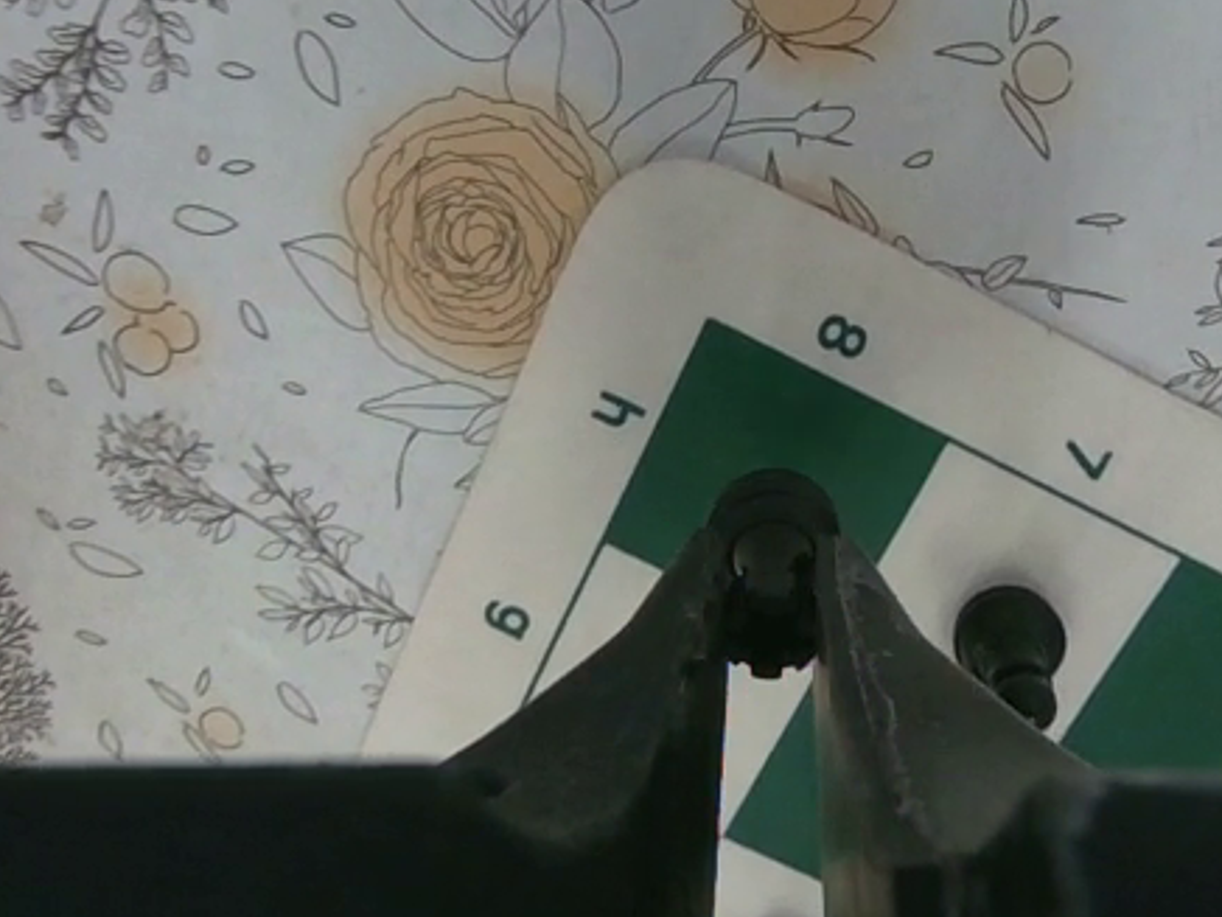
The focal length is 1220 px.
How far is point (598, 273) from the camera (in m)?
0.163
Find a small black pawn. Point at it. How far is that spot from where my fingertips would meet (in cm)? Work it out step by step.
Where the fingertips would meet: pixel (775, 556), depth ≈ 14.9 cm
Small black pawn: pixel (1004, 632), depth ≈ 16.9 cm
Ahead = object depth − fingertip depth = 16.9 − 14.9 = 2.0 cm
Right of the fingertips ≈ 3.2 cm
Down from the fingertips ≈ 1.3 cm
Distance = √(ahead² + right² + down²) = √(2.0² + 3.2² + 1.3²) = 4.0 cm
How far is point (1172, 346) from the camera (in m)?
0.162
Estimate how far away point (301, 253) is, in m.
0.167
